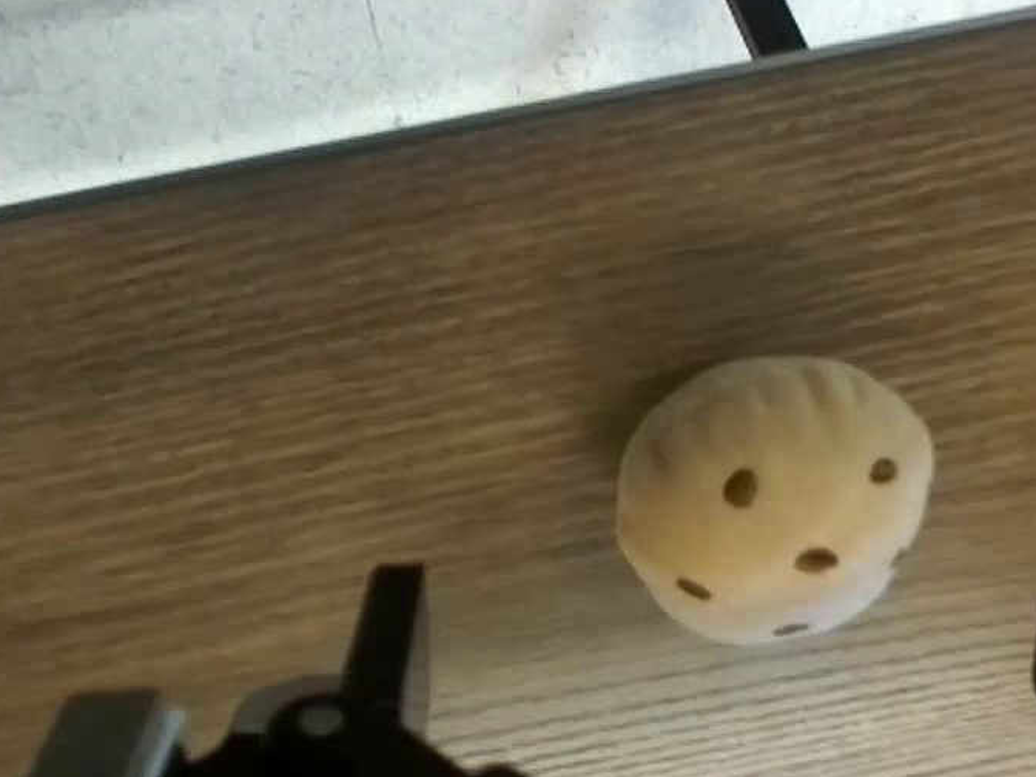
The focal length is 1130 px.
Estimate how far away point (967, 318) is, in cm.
19.9
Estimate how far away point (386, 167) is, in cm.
17.9
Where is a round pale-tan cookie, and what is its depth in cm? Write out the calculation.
Location: (774, 498)
Edge pixels: (615, 500), (928, 500)
Apparent size = 928 − 615 = 313 px
Real size ≈ 4.9 cm
Depth = focal length × real size ÷ apparent size = 1130 × 4.9 ÷ 313 = 17.7 cm
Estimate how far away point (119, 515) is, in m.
0.196
